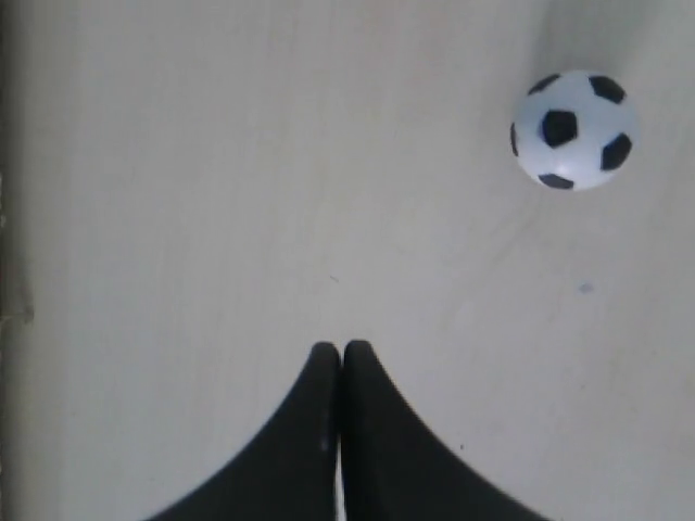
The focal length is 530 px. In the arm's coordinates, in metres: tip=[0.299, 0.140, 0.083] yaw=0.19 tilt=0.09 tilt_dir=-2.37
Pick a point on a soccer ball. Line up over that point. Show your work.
Soccer ball: pixel (576, 122)
Where the gripper would land: (360, 235)
Offset right in the picture ≈ 0.057 m
Offset up in the picture ≈ 0.050 m
Picture right, in the arm's axes = (cos(yaw), sin(yaw)) = (cos(0.19), sin(0.19)) = (0.982, 0.189)
Picture up, in the arm's axes = (-sin(yaw), cos(yaw)) = (-0.189, 0.982)
Move = offset right * picture right + offset up * picture up = 0.057 * (0.982, 0.189) + 0.050 * (-0.189, 0.982) = (0.047, 0.060) m
Goal = tip + move = (0.299, 0.140) + (0.047, 0.060) = (0.346, 0.200) m
Length of the move = sqrt(0.047^2 + 0.060^2) = 0.076 m
Lined up before moving (within 0.02 m)? 0.076 >= 0.02, so no
